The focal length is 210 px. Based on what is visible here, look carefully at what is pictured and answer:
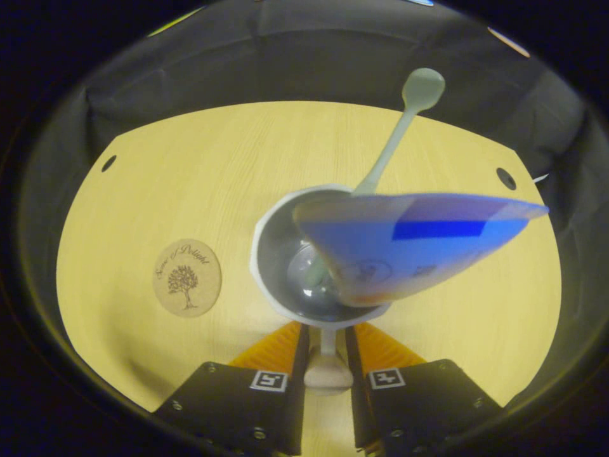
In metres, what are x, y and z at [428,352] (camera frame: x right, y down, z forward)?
(0.116, 0.137, 0.134)

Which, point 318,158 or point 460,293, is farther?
point 318,158

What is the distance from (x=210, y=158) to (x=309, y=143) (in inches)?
5.38

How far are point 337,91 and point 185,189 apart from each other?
1.194 feet

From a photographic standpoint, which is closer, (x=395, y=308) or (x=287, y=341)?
(x=287, y=341)

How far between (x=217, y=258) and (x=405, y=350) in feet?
0.586

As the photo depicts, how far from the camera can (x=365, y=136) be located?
0.832 feet

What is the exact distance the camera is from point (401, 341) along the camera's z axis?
0.470ft

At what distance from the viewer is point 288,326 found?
12.6 centimetres

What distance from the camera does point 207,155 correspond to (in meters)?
0.247

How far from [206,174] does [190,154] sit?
0.229 ft

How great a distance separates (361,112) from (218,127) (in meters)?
0.241

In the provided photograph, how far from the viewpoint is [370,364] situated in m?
0.072

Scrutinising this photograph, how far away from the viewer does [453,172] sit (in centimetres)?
22.4

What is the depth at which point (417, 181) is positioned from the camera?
0.216 m

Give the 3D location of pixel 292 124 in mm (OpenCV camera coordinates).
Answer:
(-23, -178, 269)

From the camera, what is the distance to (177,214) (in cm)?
20.8

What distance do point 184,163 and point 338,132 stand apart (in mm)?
226

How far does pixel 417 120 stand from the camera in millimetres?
281

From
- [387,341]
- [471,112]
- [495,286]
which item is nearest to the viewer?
[387,341]

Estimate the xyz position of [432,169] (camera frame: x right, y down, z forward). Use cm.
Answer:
(17.1, -9.3, 22.5)

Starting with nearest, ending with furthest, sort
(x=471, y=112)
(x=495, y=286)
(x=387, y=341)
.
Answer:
(x=387, y=341)
(x=495, y=286)
(x=471, y=112)

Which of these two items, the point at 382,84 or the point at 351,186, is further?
the point at 382,84
